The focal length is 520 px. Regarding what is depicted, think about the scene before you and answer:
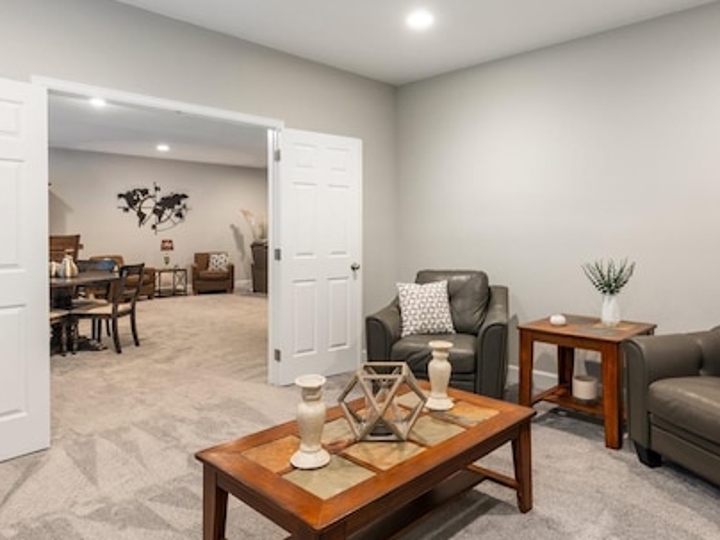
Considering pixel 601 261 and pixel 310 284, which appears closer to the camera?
pixel 601 261

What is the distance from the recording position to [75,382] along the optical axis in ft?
14.4

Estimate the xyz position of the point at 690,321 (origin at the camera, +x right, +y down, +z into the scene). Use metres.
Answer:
(2.13, 0.33, 3.23)

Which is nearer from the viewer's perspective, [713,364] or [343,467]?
[343,467]

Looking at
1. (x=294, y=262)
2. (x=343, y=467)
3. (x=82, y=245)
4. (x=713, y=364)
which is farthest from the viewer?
(x=82, y=245)

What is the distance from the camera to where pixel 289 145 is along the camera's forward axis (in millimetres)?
4130

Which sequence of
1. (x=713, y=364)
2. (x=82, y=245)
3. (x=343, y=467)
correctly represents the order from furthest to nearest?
(x=82, y=245), (x=713, y=364), (x=343, y=467)

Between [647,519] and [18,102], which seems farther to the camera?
[18,102]

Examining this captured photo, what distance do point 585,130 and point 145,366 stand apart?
417cm

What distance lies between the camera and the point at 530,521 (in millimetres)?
2200

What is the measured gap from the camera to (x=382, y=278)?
198 inches

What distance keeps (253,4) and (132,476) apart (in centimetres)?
275

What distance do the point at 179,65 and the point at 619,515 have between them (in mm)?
3615

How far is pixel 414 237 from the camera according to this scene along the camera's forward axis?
4951mm

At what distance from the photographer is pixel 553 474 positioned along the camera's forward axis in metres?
2.59

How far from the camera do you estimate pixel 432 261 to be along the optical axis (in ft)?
15.8

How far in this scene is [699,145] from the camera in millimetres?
3092

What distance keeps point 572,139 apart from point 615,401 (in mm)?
1912

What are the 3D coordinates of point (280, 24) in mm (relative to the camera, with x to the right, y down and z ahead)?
(-533, -1687, 3522)

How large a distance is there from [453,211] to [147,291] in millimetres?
6827

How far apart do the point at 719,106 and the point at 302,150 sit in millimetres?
2936

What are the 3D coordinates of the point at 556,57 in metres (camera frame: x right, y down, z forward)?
(1.49, -1.61, 3.74)

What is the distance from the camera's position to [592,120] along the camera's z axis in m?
3.59
